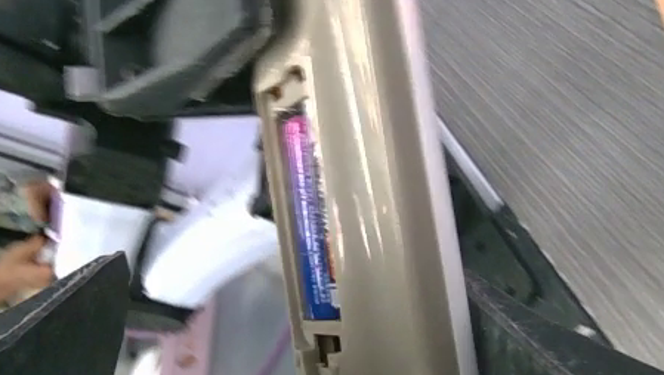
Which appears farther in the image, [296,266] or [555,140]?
[555,140]

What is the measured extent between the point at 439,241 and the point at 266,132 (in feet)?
0.163

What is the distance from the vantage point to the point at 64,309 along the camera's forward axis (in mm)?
108

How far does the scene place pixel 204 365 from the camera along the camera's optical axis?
2.238ft

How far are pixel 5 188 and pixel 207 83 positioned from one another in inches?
23.86

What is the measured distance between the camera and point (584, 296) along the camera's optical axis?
34.6 cm

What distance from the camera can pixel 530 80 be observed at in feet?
1.410

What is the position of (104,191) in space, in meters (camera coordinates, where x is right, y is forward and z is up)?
(-0.123, 0.339, -0.002)

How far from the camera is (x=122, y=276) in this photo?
14.6cm

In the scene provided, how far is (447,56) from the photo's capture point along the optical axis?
0.514m

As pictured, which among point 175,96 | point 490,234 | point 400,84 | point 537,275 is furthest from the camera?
point 490,234

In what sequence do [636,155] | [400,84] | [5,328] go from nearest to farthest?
[5,328] < [400,84] < [636,155]

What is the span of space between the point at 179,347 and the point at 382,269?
611 millimetres

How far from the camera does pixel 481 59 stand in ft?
1.569

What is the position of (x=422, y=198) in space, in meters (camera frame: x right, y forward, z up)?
(0.016, 0.115, -0.002)

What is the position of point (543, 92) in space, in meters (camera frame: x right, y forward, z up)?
(0.133, 0.417, 0.060)

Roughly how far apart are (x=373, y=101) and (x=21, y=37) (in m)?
0.194

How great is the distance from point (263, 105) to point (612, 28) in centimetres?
31.2

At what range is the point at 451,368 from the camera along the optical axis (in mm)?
111

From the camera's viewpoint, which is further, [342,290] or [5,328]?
[342,290]

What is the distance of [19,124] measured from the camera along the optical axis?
0.643 m

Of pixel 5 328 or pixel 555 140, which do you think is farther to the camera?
pixel 555 140
